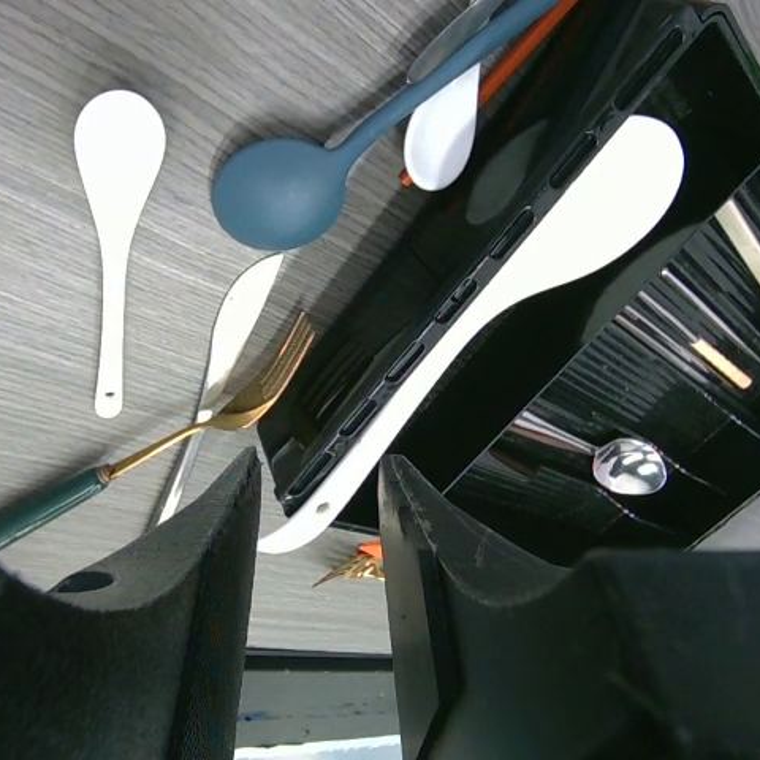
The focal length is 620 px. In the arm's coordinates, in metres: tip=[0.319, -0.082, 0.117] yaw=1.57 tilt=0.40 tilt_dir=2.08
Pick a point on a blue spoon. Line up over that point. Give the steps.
Blue spoon: at (279, 190)
Where the gripper would land: (227, 262)
Offset right in the image: about 0.016 m
Offset up in the image: about 0.031 m
Image right, in the arm's axes = (cos(yaw), sin(yaw)) = (cos(1.57), sin(1.57)) = (0.001, 1.000)
Image up, in the arm's axes = (-sin(yaw), cos(yaw)) = (-1.000, 0.001)
Move = offset right * image right + offset up * image up = 0.016 * (0.001, 1.000) + 0.031 * (-1.000, 0.001) = (-0.031, 0.016) m
Target = tip + move = (0.319, -0.082) + (-0.031, 0.016) = (0.288, -0.066) m
Length of the move = sqrt((-0.031)^2 + 0.016^2) = 0.035 m
Already lined up (within 0.02 m)? 0.035 >= 0.02, so no
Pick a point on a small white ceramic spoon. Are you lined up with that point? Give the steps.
Small white ceramic spoon: at (121, 130)
Where the gripper would land: (227, 262)
Offset right in the image: about -0.028 m
Offset up in the image: about 0.053 m
Image right, in the arm's axes = (cos(yaw), sin(yaw)) = (cos(1.57), sin(1.57)) = (0.001, 1.000)
Image up, in the arm's axes = (-sin(yaw), cos(yaw)) = (-1.000, 0.001)
Move = offset right * image right + offset up * image up = -0.028 * (0.001, 1.000) + 0.053 * (-1.000, 0.001) = (-0.053, -0.028) m
Target = tip + move = (0.319, -0.082) + (-0.053, -0.028) = (0.266, -0.110) m
Length of the move = sqrt((-0.053)^2 + (-0.028)^2) = 0.060 m
Lined up (within 0.02 m)? 0.060 >= 0.02, so no
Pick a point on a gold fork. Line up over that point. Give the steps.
Gold fork: at (8, 526)
Where the gripper would land: (227, 262)
Offset right in the image: about -0.104 m
Offset up in the image: about -0.099 m
Image right, in the arm's axes = (cos(yaw), sin(yaw)) = (cos(1.57), sin(1.57)) = (0.001, 1.000)
Image up, in the arm's axes = (-sin(yaw), cos(yaw)) = (-1.000, 0.001)
Move = offset right * image right + offset up * image up = -0.104 * (0.001, 1.000) + (-0.099) * (-1.000, 0.001) = (0.099, -0.104) m
Target = tip + move = (0.319, -0.082) + (0.099, -0.104) = (0.418, -0.186) m
Length of the move = sqrt(0.099^2 + (-0.104)^2) = 0.144 m
Already lined up (within 0.02 m)? 0.144 >= 0.02, so no
